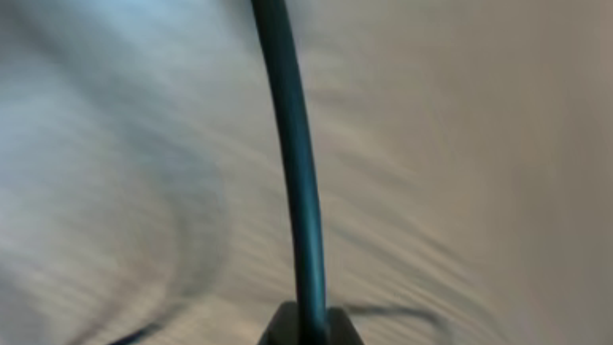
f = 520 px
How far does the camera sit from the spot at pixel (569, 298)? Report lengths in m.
0.629m
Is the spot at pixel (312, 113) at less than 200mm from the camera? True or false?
false
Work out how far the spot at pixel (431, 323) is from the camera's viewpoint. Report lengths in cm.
43.6cm
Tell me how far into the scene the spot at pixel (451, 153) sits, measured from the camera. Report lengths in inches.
12.8in
